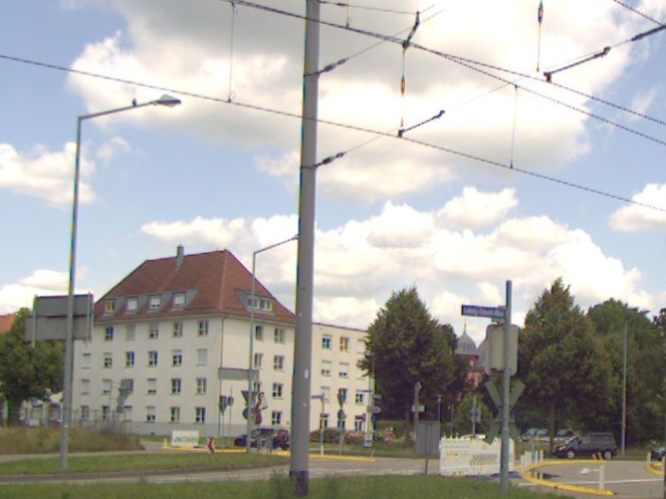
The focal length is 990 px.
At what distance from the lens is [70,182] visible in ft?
93.5

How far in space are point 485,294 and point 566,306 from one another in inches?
2047

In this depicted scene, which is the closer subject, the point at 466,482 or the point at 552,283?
the point at 466,482

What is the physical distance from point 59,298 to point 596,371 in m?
49.2

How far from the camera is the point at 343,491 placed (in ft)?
54.3

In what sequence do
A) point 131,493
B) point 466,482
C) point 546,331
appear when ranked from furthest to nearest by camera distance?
point 546,331 → point 466,482 → point 131,493

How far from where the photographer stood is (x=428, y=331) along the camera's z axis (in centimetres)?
7388

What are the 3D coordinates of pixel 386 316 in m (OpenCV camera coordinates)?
(4.06, 4.89, 74.32)

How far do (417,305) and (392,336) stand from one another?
129 inches

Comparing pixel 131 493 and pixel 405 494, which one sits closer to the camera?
pixel 131 493

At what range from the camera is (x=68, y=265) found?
28.1 meters

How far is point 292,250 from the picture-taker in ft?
57.5

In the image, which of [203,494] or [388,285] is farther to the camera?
[388,285]

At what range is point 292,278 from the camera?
17.5 m

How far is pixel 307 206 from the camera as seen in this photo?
58.1 feet

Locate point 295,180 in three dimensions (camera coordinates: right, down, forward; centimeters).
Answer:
(-62, -113, 1777)

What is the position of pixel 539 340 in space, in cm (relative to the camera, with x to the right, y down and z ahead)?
(1464, 615, 6889)

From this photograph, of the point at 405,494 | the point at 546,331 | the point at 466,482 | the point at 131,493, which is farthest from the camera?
the point at 546,331

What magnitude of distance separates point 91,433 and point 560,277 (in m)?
36.6

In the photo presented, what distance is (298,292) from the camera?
17458mm

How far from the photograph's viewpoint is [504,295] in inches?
758

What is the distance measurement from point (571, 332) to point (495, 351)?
51094 mm

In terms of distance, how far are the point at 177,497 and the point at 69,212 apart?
1417cm
